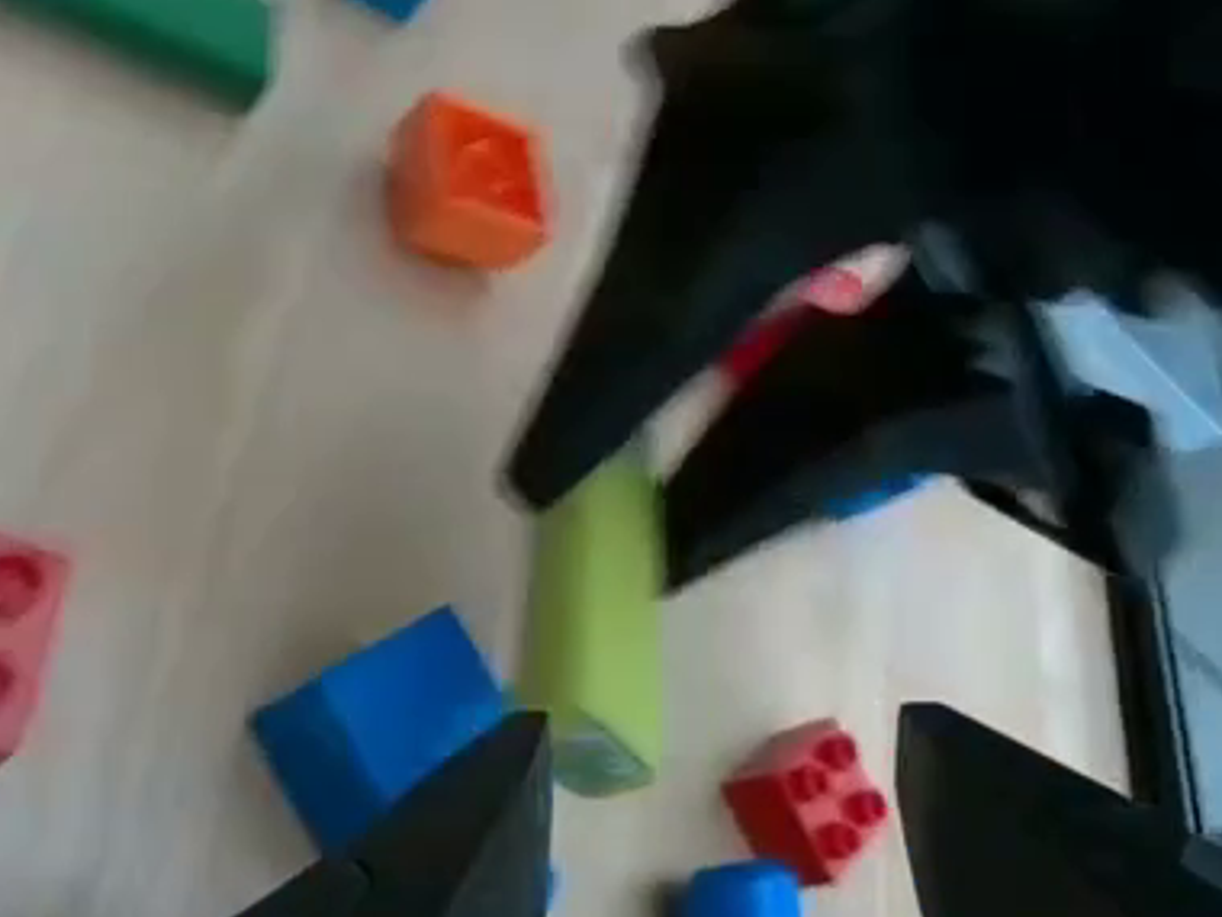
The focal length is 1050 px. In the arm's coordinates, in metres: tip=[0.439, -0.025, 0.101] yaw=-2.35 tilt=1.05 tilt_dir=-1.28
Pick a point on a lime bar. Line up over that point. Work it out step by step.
Lime bar: pixel (599, 641)
Spot straight below the gripper: (277, 901)
Offset right in the picture: about 0.009 m
Offset up in the picture: about 0.025 m
Picture right, in the arm's axes = (cos(yaw), sin(yaw)) = (cos(-2.35), sin(-2.35)) = (-0.703, -0.711)
Picture up, in the arm's axes = (-sin(yaw), cos(yaw)) = (0.711, -0.703)
Move = offset right * picture right + offset up * picture up = 0.009 * (-0.703, -0.711) + 0.025 * (0.711, -0.703) = (0.011, -0.024) m
Target = tip + move = (0.439, -0.025) + (0.011, -0.024) = (0.450, -0.049) m
Distance to move = sqrt(0.011^2 + (-0.024)^2) = 0.026 m
Lined up already (within 0.02 m)? 0.026 >= 0.02, so no
